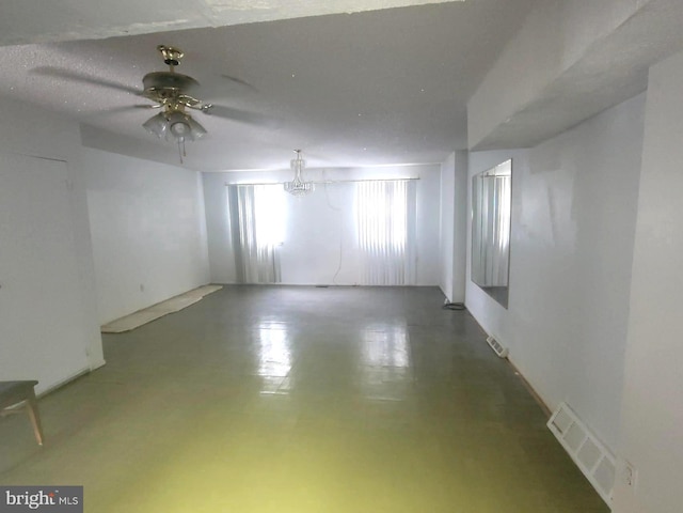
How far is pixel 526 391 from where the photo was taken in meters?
2.60

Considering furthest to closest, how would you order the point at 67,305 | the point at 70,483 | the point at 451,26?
the point at 67,305 > the point at 70,483 > the point at 451,26

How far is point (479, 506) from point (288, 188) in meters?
4.87

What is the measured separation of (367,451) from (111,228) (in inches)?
178

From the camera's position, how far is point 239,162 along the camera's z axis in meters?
5.48

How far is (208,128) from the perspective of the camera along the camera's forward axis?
126 inches

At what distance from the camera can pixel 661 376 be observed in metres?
1.08

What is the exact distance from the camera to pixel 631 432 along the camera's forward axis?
4.00 feet

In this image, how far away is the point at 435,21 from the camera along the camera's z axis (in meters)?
1.45

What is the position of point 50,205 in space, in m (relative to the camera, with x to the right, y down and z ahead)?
(-2.46, -0.43, 2.71)

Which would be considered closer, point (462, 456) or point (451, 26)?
point (451, 26)

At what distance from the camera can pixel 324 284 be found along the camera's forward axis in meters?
6.71

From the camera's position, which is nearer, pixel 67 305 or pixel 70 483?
pixel 70 483

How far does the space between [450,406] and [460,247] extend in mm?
3037

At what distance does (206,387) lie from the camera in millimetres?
2762

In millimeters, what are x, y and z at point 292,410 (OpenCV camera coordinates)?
(-364, 1155, 2400)

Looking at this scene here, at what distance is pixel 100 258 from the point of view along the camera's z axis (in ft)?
14.1

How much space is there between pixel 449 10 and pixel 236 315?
14.6 ft

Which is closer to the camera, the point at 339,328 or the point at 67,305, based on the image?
the point at 67,305

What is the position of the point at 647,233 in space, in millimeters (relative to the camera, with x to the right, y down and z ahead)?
(1079, -81, 1131)

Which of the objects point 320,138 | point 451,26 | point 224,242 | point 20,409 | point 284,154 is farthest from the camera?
point 224,242

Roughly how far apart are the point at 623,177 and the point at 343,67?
159 centimetres

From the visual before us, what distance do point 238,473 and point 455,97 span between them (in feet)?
9.48
